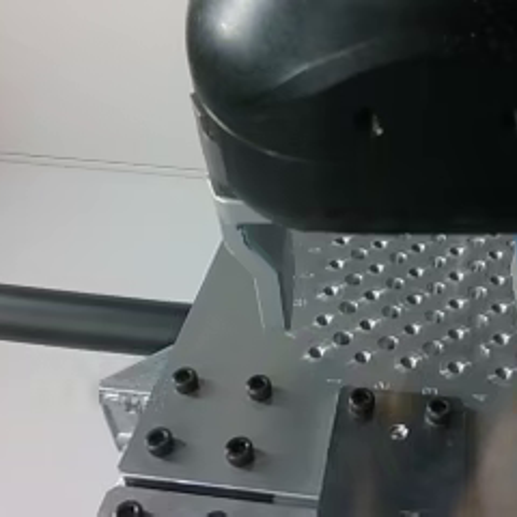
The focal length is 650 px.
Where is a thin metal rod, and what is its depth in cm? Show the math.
Position in the image: (59, 317)
Endpoints: (35, 342), (41, 290)
Apparent span = sqrt((41 - 35)**2 + (342 - 290)**2) = 52 px
Physical span ~ 2.7 cm
Depth = focal length * physical span / apparent span = 650 * 2.7 / 52 = 33.8 cm
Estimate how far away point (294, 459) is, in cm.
24.2
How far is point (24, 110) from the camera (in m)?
1.511
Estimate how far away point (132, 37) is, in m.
1.370
